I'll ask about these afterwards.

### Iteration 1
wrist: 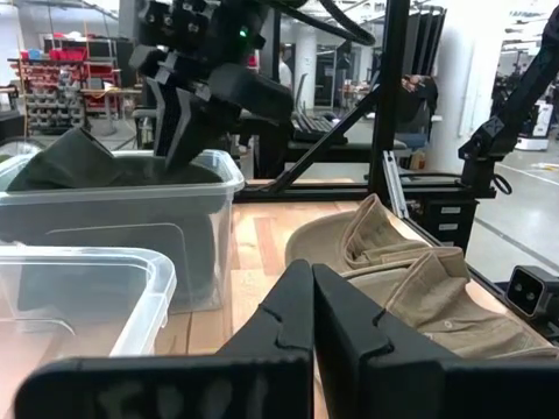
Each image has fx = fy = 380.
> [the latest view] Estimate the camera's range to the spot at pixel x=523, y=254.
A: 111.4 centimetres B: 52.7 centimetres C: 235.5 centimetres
C

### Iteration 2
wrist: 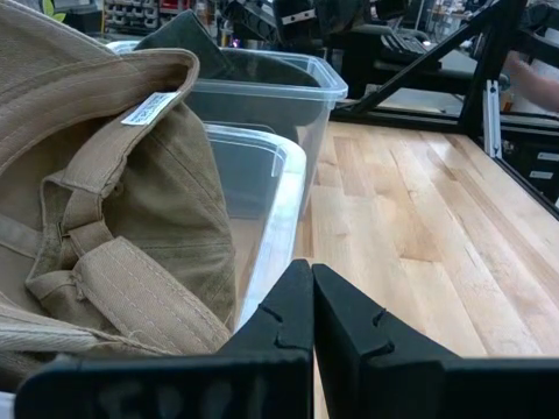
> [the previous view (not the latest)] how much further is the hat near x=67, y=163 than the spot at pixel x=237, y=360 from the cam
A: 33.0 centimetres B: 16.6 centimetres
A
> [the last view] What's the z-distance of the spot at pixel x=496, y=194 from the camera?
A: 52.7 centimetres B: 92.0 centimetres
A
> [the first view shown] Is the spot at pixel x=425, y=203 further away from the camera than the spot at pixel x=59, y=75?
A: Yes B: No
B
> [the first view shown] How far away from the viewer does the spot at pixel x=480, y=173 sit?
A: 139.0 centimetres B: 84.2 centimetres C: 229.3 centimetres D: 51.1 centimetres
B
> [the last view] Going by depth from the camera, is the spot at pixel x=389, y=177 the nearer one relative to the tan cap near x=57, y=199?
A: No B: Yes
A
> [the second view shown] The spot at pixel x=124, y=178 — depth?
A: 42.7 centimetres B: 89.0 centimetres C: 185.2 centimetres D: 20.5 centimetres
D
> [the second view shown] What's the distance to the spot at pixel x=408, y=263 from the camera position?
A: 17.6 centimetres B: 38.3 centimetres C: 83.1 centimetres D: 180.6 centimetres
B
